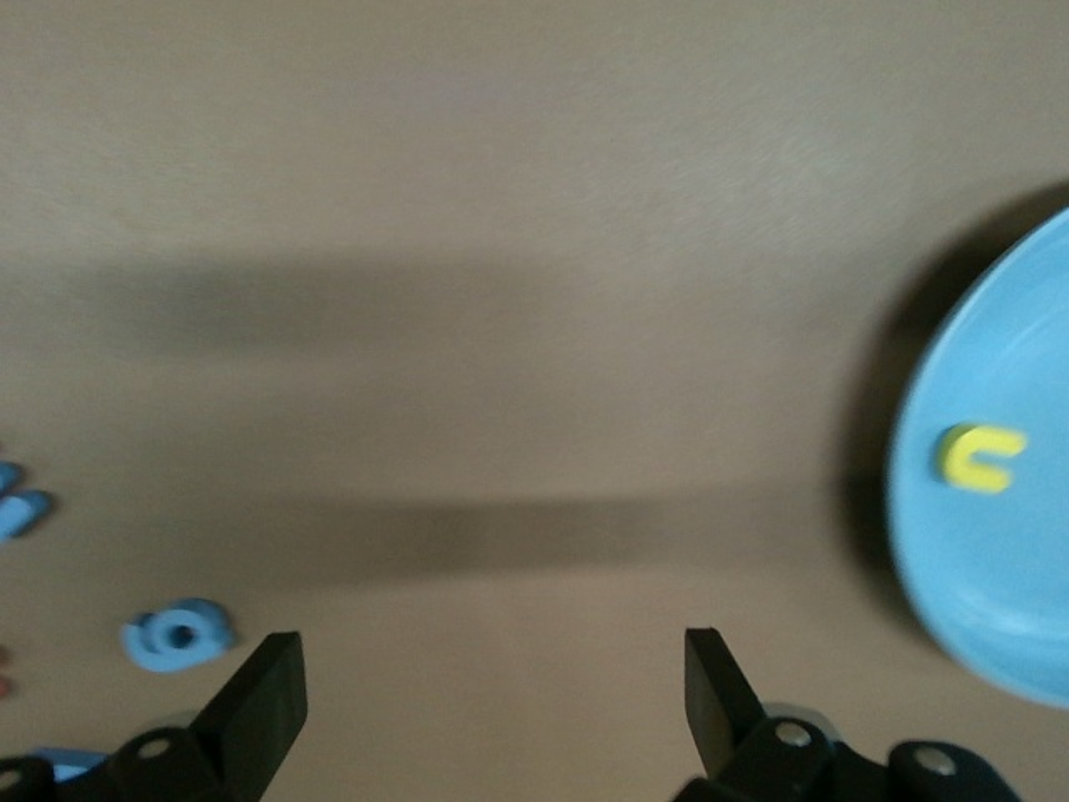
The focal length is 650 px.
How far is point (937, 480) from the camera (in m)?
0.239
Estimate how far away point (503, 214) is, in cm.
21.5
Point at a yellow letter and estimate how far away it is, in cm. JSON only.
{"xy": [957, 458], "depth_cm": 23.2}
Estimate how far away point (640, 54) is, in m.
0.205
